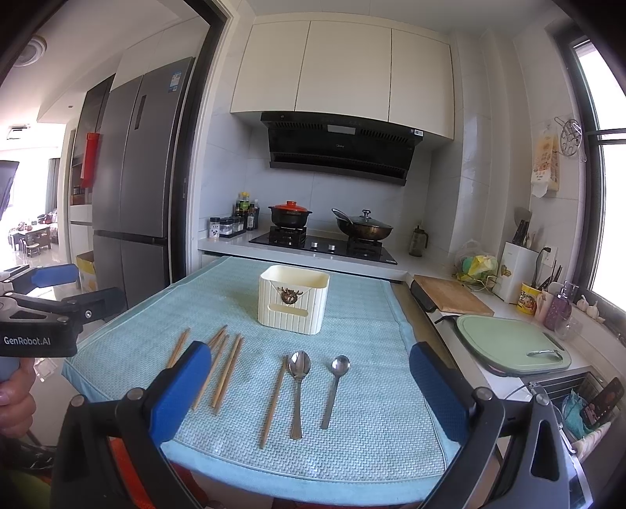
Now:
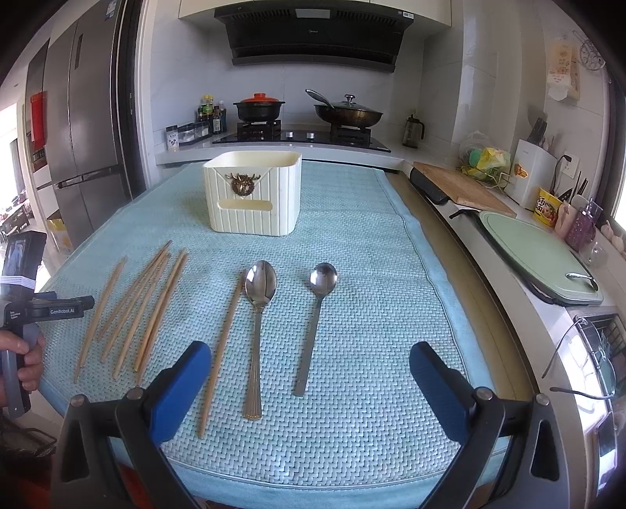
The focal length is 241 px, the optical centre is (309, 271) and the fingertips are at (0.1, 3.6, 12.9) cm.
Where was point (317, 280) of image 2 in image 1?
[336, 366]
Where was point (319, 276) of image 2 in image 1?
[338, 363]
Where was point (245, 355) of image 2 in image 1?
[290, 405]
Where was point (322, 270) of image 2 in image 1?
[340, 360]
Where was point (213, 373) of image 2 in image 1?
[269, 414]
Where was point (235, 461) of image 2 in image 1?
[284, 462]
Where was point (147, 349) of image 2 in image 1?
[221, 395]
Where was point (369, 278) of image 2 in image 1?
[370, 367]
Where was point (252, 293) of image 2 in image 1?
[295, 370]
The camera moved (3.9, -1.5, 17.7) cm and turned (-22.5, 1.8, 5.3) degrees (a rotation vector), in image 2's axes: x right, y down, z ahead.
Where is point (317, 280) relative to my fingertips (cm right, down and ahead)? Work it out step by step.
In image 1: (336, 366)
Lens distortion: too large to triangulate
Depth by eye ~ 31.3 cm
Right of the camera = (x - centre x) * depth / focal length = (317 - 309) * 31.3 / 241 = 1.0 cm
Down from the camera = (y - centre y) * depth / focal length = (280 - 271) * 31.3 / 241 = 1.2 cm
Offset = (right, down, depth) - fingertips = (1.0, 1.2, 31.3) - (0.1, 3.6, 12.9) = (0.9, -2.4, 18.4) cm
Between the fingers? no
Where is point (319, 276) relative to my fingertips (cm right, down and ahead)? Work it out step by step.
In image 1: (338, 363)
Lens distortion: too large to triangulate
Depth by eye ~ 31.3 cm
Right of the camera = (x - centre x) * depth / focal length = (319 - 309) * 31.3 / 241 = 1.3 cm
Down from the camera = (y - centre y) * depth / focal length = (276 - 271) * 31.3 / 241 = 0.6 cm
Offset = (right, down, depth) - fingertips = (1.3, 0.6, 31.3) - (0.1, 3.6, 12.9) = (1.2, -3.0, 18.4) cm
Between the fingers? no
